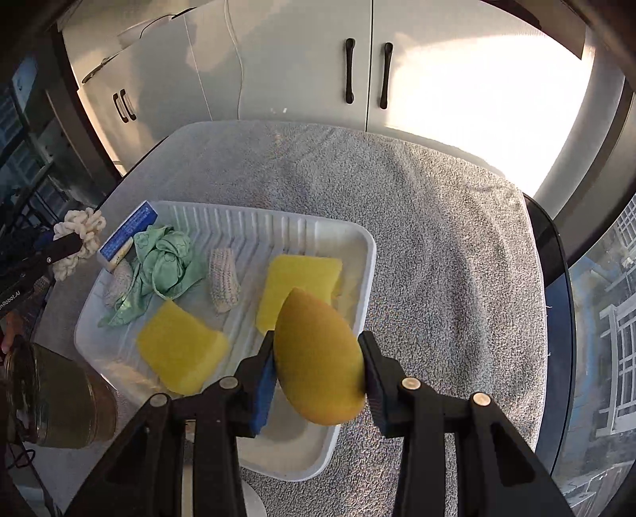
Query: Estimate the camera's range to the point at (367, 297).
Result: The point at (367, 297) sits about 6.6 inches away.
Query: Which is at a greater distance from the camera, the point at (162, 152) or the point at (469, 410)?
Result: The more distant is the point at (162, 152).
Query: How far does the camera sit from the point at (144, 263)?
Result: Depth: 7.1 inches.
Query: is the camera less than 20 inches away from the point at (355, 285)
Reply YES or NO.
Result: YES
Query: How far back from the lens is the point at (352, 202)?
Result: About 10.0 inches from the camera.
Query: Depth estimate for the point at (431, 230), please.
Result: It's 9.1 inches away.
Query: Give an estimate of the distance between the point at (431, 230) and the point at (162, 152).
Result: roughly 18.9 inches
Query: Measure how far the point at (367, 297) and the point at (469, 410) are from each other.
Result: My estimate is 4.4 inches.
